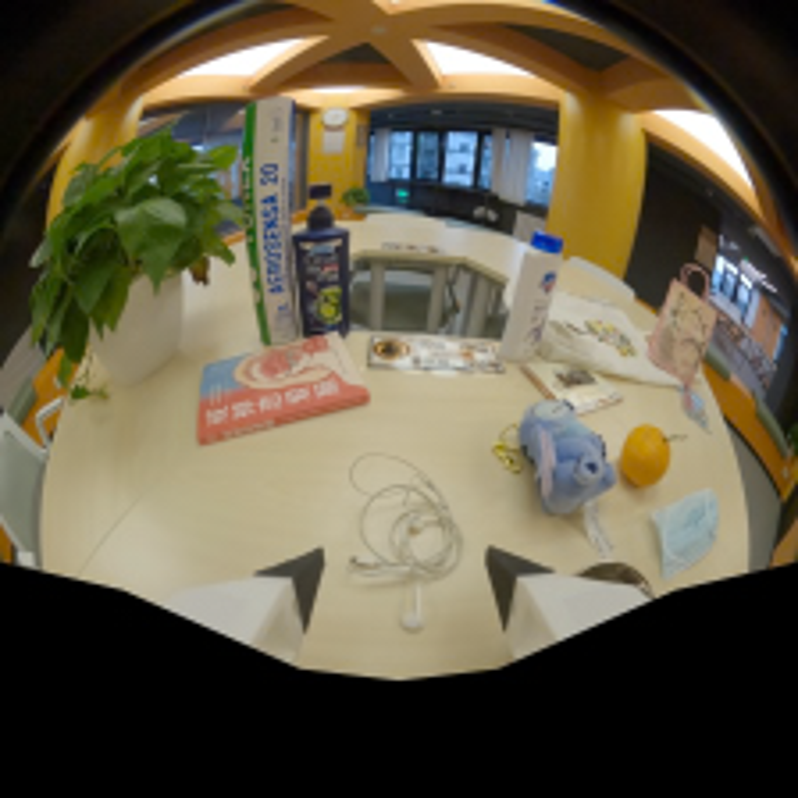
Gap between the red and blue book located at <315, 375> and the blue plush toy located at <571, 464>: 6.6 in
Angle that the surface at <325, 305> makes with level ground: 87 deg
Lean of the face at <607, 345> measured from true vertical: 86 deg
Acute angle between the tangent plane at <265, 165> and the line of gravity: 3 deg
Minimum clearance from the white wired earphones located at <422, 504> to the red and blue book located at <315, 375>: 3.4 in
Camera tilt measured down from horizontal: 42 deg
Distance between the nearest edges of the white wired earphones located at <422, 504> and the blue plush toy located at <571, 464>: 2.8 in
